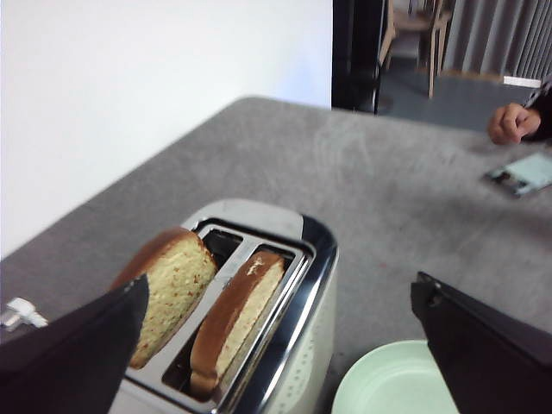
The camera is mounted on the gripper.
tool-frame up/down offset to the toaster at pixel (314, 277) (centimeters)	9.5 down
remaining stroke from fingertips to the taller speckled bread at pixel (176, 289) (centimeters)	15.5
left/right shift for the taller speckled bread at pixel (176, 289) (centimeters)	8.5 left
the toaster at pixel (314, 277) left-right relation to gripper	right
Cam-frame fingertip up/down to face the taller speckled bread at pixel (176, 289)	down
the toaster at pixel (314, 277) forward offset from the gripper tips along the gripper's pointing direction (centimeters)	16.7
